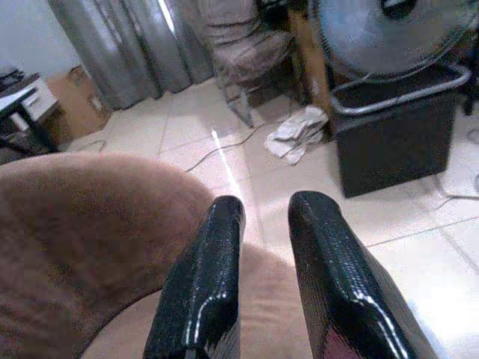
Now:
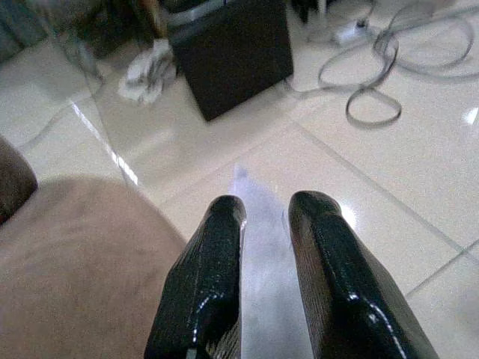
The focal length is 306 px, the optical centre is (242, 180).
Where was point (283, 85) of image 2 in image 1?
[432, 181]
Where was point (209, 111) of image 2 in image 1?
[351, 189]
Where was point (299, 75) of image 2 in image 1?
[451, 175]
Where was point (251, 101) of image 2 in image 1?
[393, 188]
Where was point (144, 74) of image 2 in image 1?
[294, 137]
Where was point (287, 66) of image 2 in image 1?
[440, 163]
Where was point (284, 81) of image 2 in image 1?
[434, 177]
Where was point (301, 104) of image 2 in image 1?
[450, 208]
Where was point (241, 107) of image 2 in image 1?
[382, 192]
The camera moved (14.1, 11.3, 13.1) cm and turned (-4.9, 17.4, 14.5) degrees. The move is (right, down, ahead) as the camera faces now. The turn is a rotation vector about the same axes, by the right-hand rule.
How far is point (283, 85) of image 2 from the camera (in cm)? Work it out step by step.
Same point in image 1: (432, 181)
Lens distortion: small
Without the rotation = (432, 181) rotated by (4.9, -17.4, -14.5) degrees = (315, 125)
Parallax in y = 125 - 85 = 40 px
Pixels from centre = 125 - 180 = -55 px
Depth = (focal length * move down - pixels from centre * move ahead) / parallax = (306 * 11.3 - (-55) * 13.1) / 40 = (3457.8 - (-720.5)) / 40 = 4178.3 / 40 = 104.5 cm
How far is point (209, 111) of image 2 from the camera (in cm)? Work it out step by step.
Same point in image 1: (351, 189)
Lens distortion: small
Without the rotation = (351, 189) rotated by (4.9, -17.4, -14.5) degrees = (251, 148)
Parallax in x = 251 - 209 = 42 px
Pixels from centre = 251 - 242 = 9 px
Depth = (focal length * move right - pixels from centre * move ahead) / parallax = (306 * 14.1 - 9 * 13.1) / 42 = (4314.6 - 117.9) / 42 = 4196.7 / 42 = 99.9 cm
